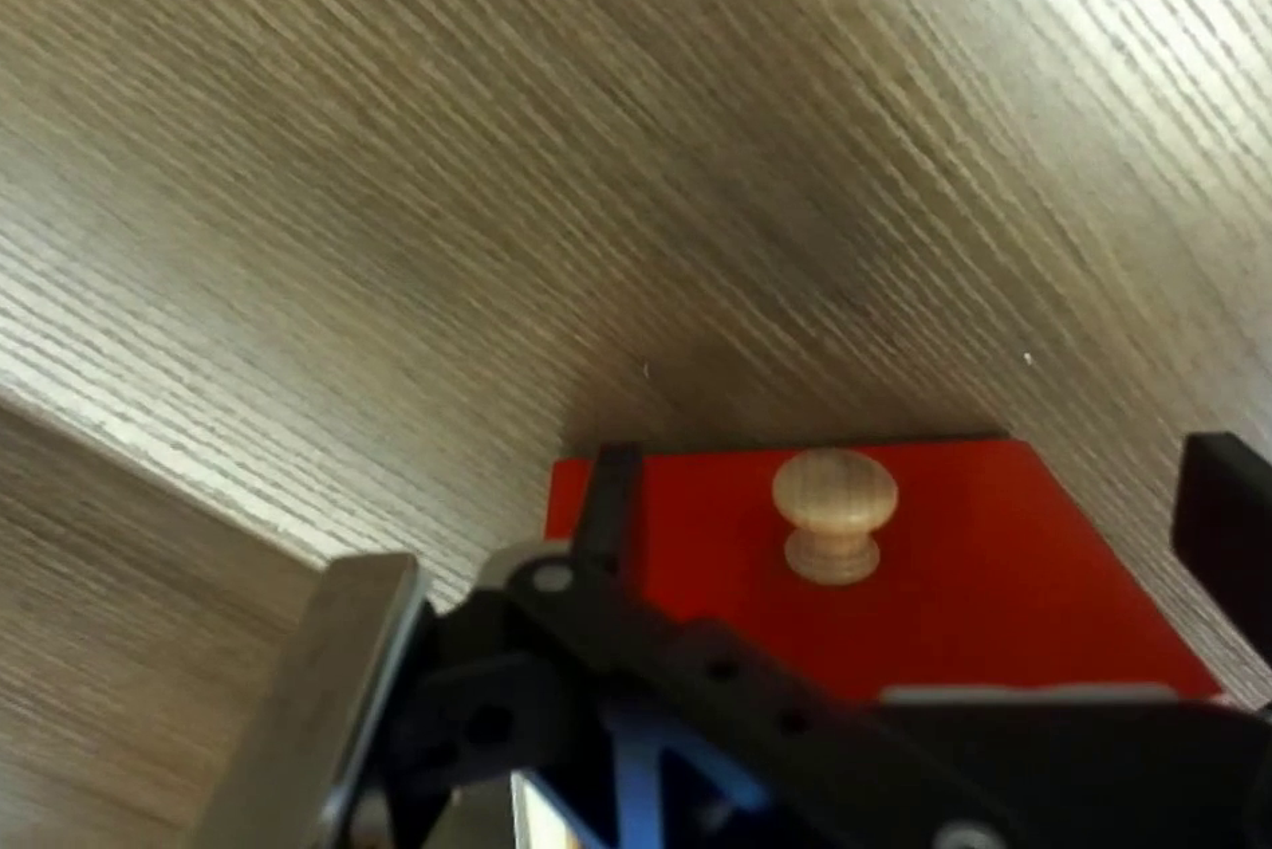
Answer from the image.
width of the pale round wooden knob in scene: 2.0cm
